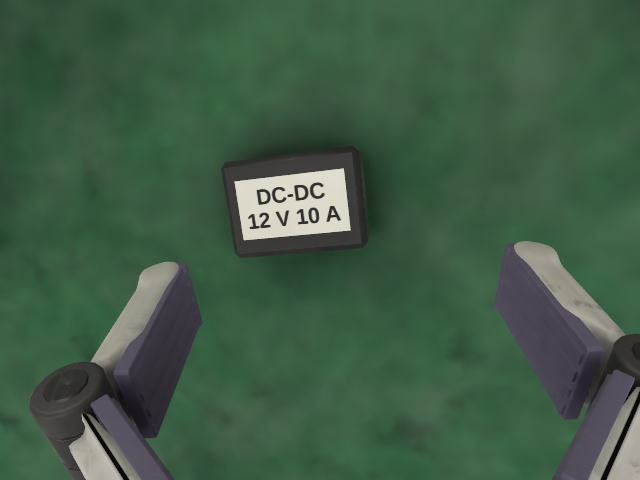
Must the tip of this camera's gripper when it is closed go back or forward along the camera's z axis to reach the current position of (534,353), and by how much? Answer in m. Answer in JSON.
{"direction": "back", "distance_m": 0.022}

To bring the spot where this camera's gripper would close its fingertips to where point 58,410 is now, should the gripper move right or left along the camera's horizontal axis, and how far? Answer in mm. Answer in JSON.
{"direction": "left", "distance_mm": 60}

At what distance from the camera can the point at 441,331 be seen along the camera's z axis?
238mm

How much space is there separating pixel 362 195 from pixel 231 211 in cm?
6.6

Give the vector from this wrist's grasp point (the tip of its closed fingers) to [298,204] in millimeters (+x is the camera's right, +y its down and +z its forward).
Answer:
(-19, -31, 72)

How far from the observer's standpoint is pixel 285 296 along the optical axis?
249 millimetres

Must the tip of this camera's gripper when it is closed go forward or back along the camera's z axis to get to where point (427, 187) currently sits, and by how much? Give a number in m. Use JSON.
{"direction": "forward", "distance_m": 0.088}

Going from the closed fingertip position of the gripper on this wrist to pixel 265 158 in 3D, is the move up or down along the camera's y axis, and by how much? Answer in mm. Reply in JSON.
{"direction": "up", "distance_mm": 54}

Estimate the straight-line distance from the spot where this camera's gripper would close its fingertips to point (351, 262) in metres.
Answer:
0.103

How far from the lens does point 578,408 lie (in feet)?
0.327

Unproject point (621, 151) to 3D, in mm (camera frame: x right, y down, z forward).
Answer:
(146, -43, 205)

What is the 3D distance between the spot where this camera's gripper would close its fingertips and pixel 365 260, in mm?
103

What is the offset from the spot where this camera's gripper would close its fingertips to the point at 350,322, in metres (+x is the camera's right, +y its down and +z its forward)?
(0.010, 0.034, 0.110)

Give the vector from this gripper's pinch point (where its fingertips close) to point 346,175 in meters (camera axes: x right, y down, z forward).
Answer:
(0.005, -0.044, 0.066)

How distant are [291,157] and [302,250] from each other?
4.6cm

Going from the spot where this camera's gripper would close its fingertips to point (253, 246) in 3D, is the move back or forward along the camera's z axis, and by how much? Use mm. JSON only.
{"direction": "forward", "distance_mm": 81}

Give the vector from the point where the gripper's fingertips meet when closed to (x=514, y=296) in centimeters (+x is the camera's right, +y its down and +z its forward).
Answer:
(4.8, 0.3, -1.3)

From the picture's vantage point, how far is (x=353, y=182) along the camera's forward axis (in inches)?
7.93

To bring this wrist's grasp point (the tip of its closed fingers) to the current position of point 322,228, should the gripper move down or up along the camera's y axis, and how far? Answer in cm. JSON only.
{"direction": "up", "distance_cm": 1.9}

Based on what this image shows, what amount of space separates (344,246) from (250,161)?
0.063m
